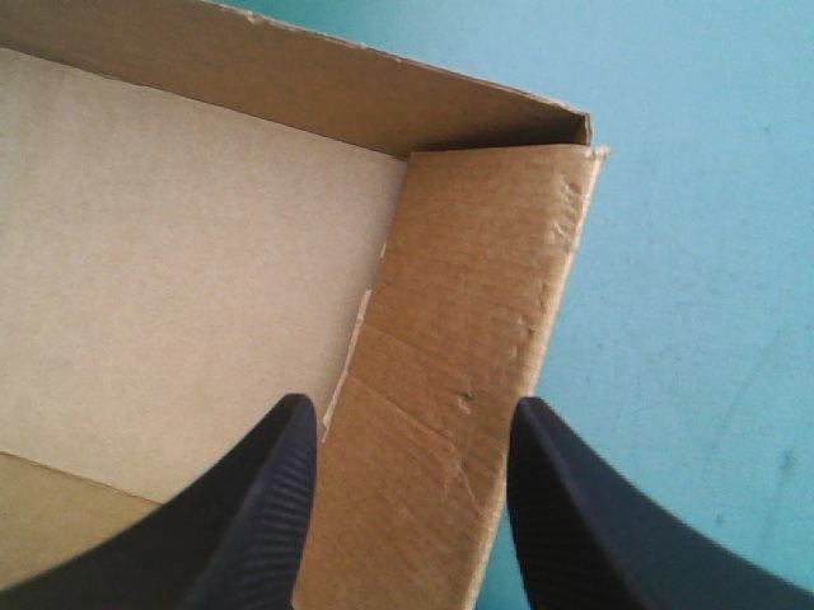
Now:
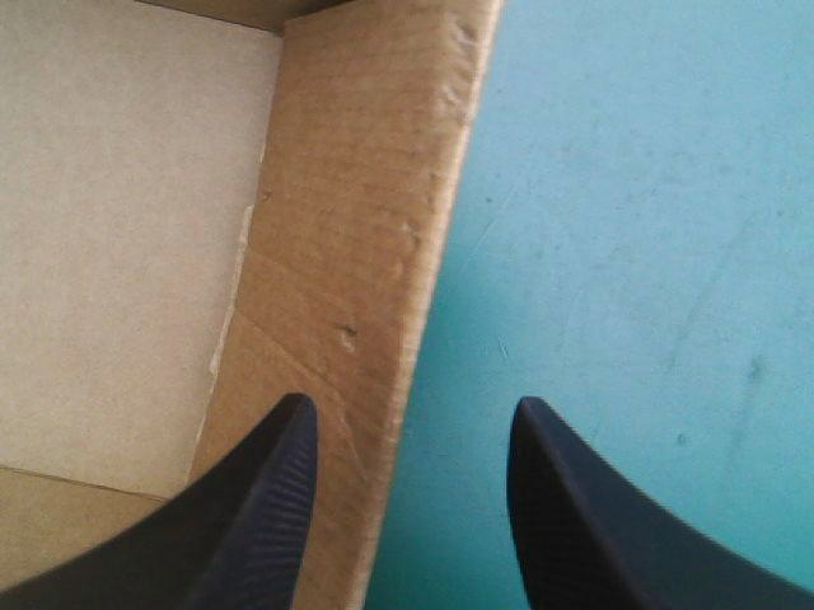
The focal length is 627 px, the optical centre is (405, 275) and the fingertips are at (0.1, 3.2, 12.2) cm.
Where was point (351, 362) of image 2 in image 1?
[468, 421]
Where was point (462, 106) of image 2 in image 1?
[568, 238]
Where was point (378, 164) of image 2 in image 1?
[496, 272]
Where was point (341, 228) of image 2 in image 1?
[460, 316]
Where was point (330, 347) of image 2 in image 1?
[447, 409]
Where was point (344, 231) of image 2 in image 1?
[463, 319]
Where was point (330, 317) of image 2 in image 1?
[447, 384]
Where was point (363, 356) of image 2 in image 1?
[479, 417]
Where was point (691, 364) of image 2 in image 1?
[729, 452]
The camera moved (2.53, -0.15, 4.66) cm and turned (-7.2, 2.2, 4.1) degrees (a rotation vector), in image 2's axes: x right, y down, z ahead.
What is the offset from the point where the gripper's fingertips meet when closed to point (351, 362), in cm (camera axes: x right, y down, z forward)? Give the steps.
Same point in image 1: (468, 421)
Lens distortion: small
Without the rotation = (468, 421) rotated by (7.2, -2.2, -4.1) degrees = (450, 336)
Parallax in x = 450 − 351 = 99 px
Pixels from centre = 450 − 405 = 45 px
Depth = (focal length × move right − pixels from centre × move ahead) ÷ parallax = (627 × 2.53 − 45 × 4.66) ÷ 99 = (1586.31 − 209.7) ÷ 99 = 1376.61 ÷ 99 = 13.9 cm
Right of the camera = (x − centre x) × depth ÷ focal length = (351 − 405) × 13.9 ÷ 627 = -1.2 cm
Down from the camera = (y − centre y) × depth ÷ focal length = (362 − 275) × 13.9 ÷ 627 = 1.9 cm
Offset = (right, down, depth) − fingertips = (-1.2, 1.9, 13.9) − (0.1, 3.2, 12.2) = (-1.3, -1.3, 1.7) cm
Between the fingers? no
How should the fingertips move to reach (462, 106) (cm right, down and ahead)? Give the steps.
Same point in image 1: (568, 238)
Lens distortion: small
Without the rotation = (568, 238) rotated by (7.2, -2.2, -4.1) degrees = (539, 148)
Parallax in x = 539 − 462 = 77 px
Pixels from centre = 539 − 405 = 134 px
Depth = (focal length × move right − pixels from centre × move ahead) ÷ parallax = (627 × 2.53 − 134 × 4.66) ÷ 77 = (1586.31 − 624.44) ÷ 77 = 961.87 ÷ 77 = 12.5 cm
Right of the camera = (x − centre x) × depth ÷ focal length = (462 − 405) × 12.5 ÷ 627 = 1.1 cm
Down from the camera = (y − centre y) × depth ÷ focal length = (106 − 275) × 12.5 ÷ 627 = -3.4 cm
Offset = (right, down, depth) − fingertips = (1.1, -3.4, 12.5) − (0.1, 3.2, 12.2) = (1.0, -6.6, 0.3) cm
Between the fingers? no
